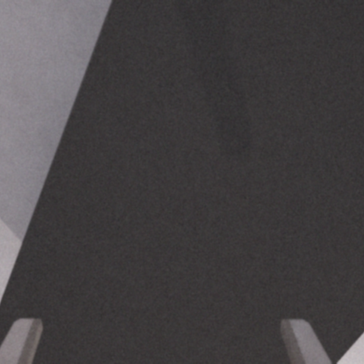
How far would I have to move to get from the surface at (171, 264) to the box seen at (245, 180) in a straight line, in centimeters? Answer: Close to 3.6 cm.
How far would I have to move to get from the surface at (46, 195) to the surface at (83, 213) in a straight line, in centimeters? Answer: Close to 1.2 cm.
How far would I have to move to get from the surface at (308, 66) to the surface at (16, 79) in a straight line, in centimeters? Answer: Close to 13.6 cm.
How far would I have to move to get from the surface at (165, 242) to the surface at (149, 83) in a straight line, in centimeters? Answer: Close to 4.9 cm.
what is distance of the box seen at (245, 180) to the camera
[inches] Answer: 5.1 in.
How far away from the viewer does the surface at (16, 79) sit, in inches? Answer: It's roughly 7.9 in from the lens.
